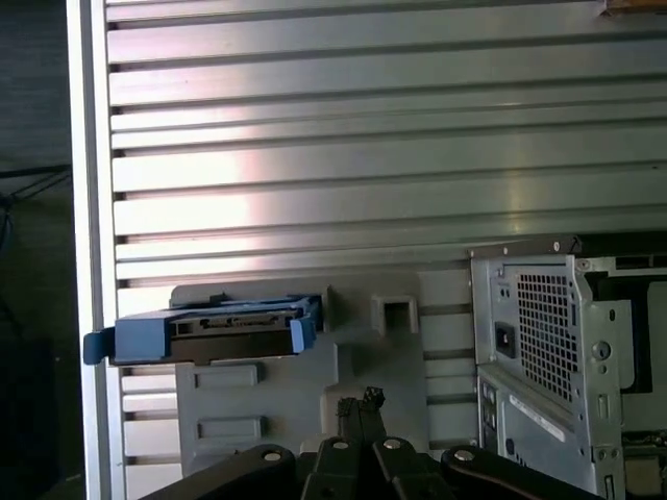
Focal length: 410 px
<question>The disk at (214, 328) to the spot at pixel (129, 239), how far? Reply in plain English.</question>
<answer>approx 20.9 centimeters</answer>
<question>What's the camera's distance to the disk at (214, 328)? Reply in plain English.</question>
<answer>21.4 centimeters, roughly.</answer>
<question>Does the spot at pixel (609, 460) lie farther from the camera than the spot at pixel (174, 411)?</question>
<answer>No</answer>
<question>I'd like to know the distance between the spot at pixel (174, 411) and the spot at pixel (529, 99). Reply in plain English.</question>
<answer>~42.7 centimeters</answer>
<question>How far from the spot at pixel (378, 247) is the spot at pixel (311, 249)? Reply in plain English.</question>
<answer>Just about 6.1 centimeters.</answer>
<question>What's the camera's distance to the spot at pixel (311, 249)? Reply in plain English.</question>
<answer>37.0 centimeters, roughly.</answer>
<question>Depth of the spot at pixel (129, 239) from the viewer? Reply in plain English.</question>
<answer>It's roughly 37.4 centimeters from the lens.</answer>
